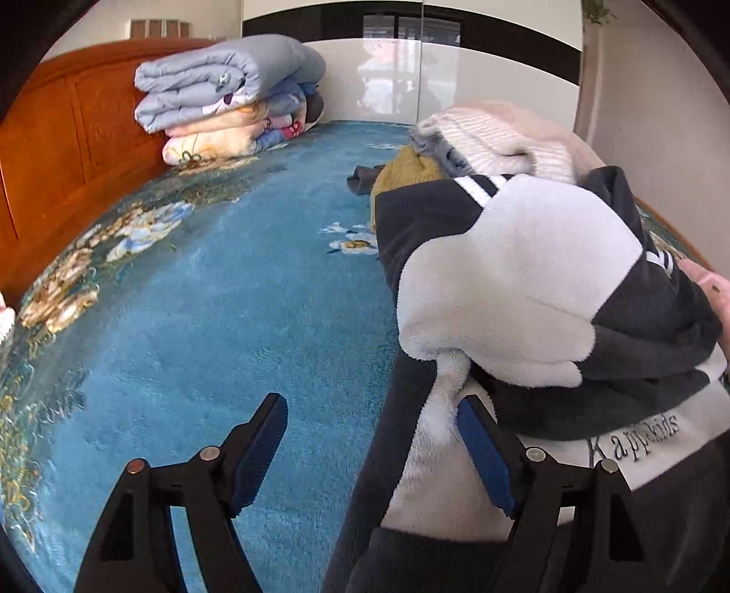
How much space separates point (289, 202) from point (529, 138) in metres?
0.340

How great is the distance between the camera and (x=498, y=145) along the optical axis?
20.2cm

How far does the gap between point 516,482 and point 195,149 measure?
3.350 feet

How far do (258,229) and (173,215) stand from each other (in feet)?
0.786

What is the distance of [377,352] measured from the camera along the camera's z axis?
7.56 inches

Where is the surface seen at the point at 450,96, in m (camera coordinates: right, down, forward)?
(0.469, -1.287, 1.178)

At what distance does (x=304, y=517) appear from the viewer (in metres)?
0.112

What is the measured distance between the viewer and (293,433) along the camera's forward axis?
0.148 metres

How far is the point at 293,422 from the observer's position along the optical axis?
152 millimetres

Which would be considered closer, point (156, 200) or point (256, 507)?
point (256, 507)

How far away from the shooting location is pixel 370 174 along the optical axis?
38.6cm

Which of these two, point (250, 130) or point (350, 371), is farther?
point (250, 130)

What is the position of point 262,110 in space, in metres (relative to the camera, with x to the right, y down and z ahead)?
(-0.320, -0.632, 0.622)

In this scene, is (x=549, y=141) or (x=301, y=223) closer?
(x=549, y=141)

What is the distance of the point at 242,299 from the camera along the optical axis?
0.756 feet

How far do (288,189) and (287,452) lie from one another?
1.420ft

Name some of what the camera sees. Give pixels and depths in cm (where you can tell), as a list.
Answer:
- orange wooden headboard [68, 151]
- blue floral bed cover [205, 319]: 21.1 cm

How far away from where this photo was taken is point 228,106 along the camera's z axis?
52.1cm
